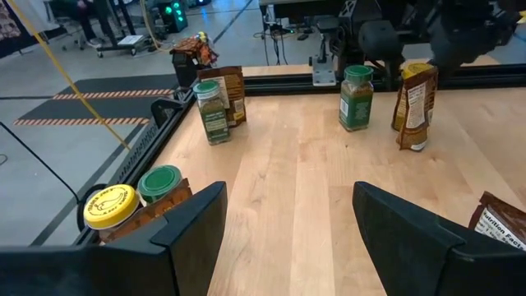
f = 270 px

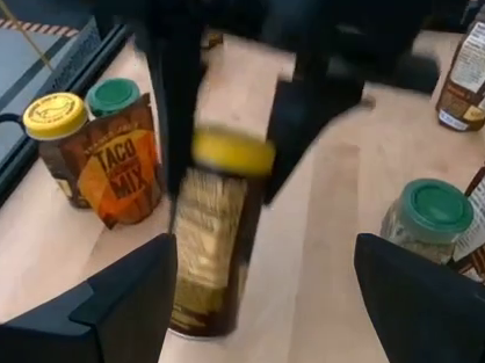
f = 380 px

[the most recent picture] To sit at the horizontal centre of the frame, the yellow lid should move right.
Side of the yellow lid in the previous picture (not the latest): left.
